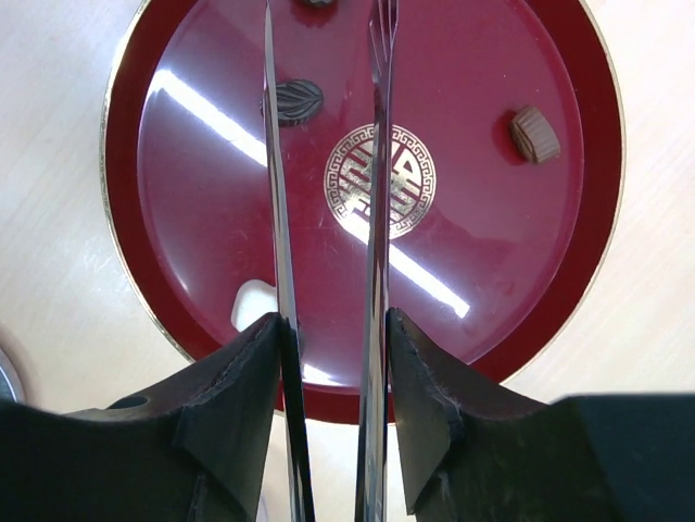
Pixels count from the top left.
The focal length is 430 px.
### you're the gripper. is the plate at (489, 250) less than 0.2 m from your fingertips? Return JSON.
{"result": true}

